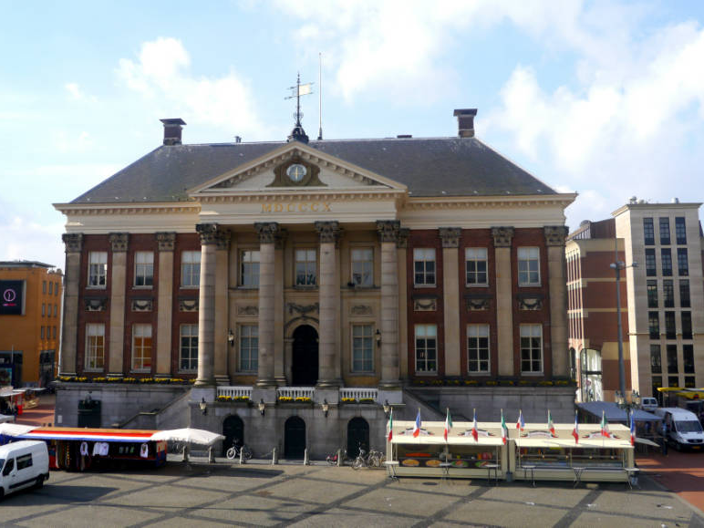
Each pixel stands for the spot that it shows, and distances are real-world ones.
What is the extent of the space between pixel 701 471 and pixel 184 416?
2744 centimetres

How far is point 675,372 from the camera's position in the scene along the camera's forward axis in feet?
198

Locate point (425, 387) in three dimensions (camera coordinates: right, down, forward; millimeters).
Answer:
(4446, 7501, 37693)

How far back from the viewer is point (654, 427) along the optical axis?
40673 millimetres

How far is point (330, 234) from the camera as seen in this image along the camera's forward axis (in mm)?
36170

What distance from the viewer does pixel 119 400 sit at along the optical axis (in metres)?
38.5

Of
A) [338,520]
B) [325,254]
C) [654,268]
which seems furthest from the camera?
[654,268]

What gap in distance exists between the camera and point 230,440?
113 ft

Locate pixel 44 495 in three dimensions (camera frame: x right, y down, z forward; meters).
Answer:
(-13.01, 9.79, 25.29)

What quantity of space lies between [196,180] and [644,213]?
43448 mm

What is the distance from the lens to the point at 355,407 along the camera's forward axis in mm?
33993

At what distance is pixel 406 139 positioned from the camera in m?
44.8

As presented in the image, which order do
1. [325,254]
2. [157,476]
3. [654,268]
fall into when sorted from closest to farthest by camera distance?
[157,476], [325,254], [654,268]

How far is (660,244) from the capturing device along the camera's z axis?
6096 centimetres

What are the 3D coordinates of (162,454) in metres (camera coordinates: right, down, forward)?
(-9.85, 9.91, 31.45)

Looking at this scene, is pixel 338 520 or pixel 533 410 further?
pixel 533 410

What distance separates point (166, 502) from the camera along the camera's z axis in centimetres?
2444

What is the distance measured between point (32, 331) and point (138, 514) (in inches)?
2114

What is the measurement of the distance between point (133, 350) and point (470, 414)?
21.8 metres

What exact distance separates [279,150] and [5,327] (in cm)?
5011

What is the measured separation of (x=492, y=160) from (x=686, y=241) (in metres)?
30.0

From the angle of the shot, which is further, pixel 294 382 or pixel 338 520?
pixel 294 382

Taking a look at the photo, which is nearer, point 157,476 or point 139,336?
point 157,476
